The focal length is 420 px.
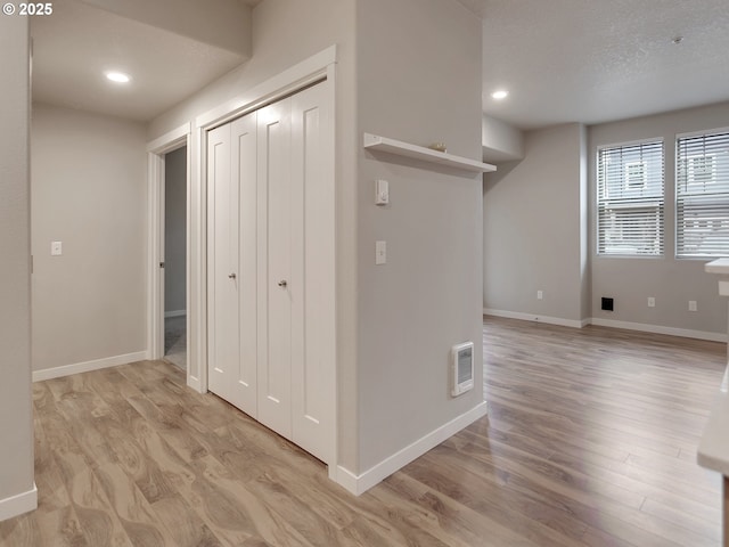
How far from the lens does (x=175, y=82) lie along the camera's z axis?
9.98 ft

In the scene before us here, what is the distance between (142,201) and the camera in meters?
4.06

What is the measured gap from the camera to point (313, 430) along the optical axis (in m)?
2.22

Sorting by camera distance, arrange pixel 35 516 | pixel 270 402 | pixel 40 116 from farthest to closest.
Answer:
pixel 40 116 → pixel 270 402 → pixel 35 516

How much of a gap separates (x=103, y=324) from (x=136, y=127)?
6.20ft

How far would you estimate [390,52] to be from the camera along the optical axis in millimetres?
2029

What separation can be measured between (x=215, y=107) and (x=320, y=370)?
206 cm

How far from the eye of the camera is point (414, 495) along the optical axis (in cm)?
190

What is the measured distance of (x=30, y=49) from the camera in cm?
182

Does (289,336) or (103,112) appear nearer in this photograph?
(289,336)

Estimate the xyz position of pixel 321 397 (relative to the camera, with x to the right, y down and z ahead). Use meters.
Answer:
(-0.22, 0.64, 2.15)

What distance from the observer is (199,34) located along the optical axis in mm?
2430

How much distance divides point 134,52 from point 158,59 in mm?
140

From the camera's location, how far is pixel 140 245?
4078 mm

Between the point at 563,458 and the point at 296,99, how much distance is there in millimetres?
2405

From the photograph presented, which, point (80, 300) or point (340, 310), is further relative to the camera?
point (80, 300)

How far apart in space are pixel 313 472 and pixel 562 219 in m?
4.79

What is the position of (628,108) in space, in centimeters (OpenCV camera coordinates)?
(300, -187, 473)

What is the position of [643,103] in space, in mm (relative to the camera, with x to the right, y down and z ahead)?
(3029, -1852, 4523)

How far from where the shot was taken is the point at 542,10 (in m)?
2.64

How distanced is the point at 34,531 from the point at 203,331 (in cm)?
166

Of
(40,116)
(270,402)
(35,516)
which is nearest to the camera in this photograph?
(35,516)

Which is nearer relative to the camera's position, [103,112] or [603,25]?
[603,25]
